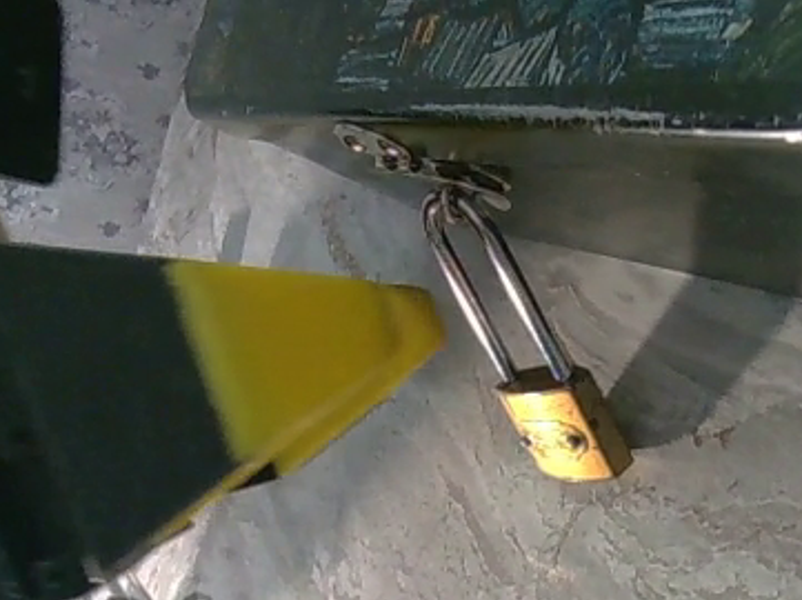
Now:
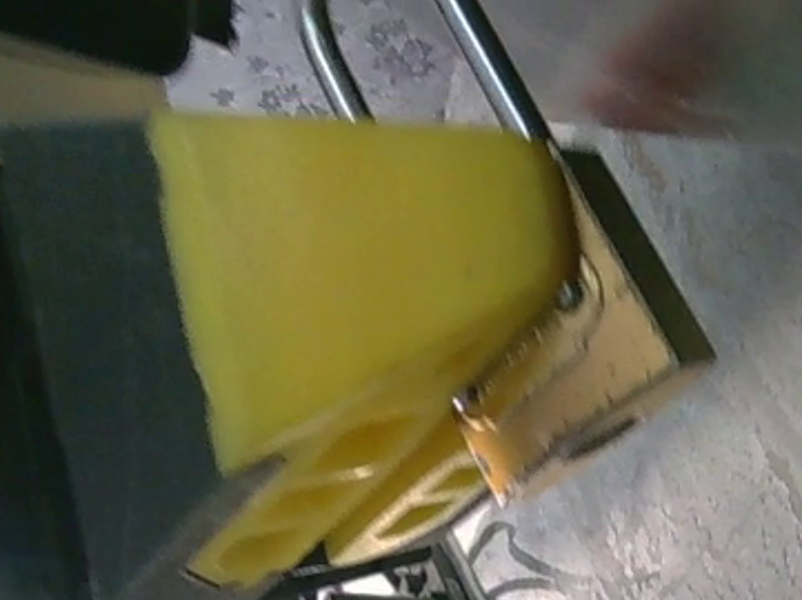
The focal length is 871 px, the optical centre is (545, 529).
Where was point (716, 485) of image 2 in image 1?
[407, 514]
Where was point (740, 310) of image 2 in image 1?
[426, 373]
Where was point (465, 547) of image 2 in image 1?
out of view
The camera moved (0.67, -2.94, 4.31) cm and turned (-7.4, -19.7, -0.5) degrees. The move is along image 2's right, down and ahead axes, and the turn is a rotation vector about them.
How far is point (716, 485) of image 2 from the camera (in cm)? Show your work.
In image 1: (407, 514)
Lens distortion: small
With the camera's turn undone = (407, 514) rotated by (7.4, 19.7, 0.5) degrees = (711, 399)
Shift in y = 399 - 485 = -86 px
Pixels from centre = 399 - 529 = -130 px
Depth = (focal length * move down - pixels from centre * move ahead) / shift = (871 * (-2.94) - (-130) * 4.31) / (-86) = (-2560.74 - (-560.3)) / (-86) = -2000.44 / (-86) = 23.3 cm
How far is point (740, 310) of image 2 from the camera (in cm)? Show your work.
In image 1: (426, 373)
Lens distortion: small
With the camera's turn undone = (426, 373) rotated by (7.4, 19.7, 0.5) degrees = (732, 250)
Shift in y = 250 - 310 = -60 px
Pixels from centre = 250 - 529 = -279 px
Depth = (focal length * move down - pixels from centre * move ahead) / shift = (871 * (-2.94) - (-279) * 4.31) / (-60) = (-2560.74 - (-1202.49)) / (-60) = -1358.25 / (-60) = 22.6 cm
